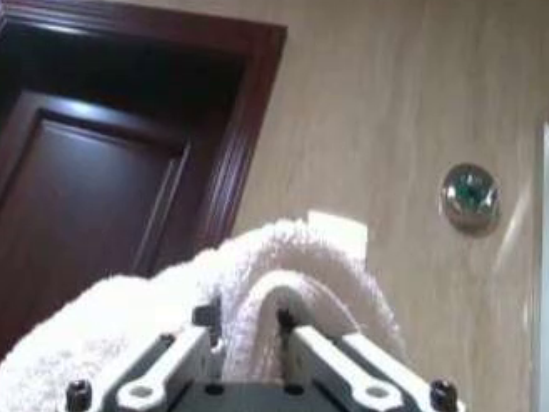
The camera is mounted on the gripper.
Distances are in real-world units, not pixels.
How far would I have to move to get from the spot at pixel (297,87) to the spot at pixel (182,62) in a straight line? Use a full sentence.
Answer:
The spot at pixel (182,62) lies at a distance from the spot at pixel (297,87) of about 28.3 cm.
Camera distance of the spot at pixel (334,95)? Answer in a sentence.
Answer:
The camera's distance to the spot at pixel (334,95) comes out to 113.4 cm.
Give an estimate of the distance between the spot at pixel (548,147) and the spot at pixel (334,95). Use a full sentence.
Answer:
Going straight from the spot at pixel (548,147) to the spot at pixel (334,95) covers 38.9 cm.
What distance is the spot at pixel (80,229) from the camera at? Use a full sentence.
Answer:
The spot at pixel (80,229) is at a depth of 116.9 cm.
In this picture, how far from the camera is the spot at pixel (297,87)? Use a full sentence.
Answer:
In this image, the depth of the spot at pixel (297,87) is roughly 115.2 cm.
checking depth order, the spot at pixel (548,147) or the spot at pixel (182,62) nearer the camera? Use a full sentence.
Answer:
For the spot at pixel (548,147) versus the spot at pixel (182,62), closer to the camera is the spot at pixel (548,147).
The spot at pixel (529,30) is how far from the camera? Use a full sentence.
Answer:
Along the camera's viewing axis, the spot at pixel (529,30) is 115.5 cm out.
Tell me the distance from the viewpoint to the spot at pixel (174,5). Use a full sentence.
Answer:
Looking through the camera, the spot at pixel (174,5) is about 130.8 cm away.
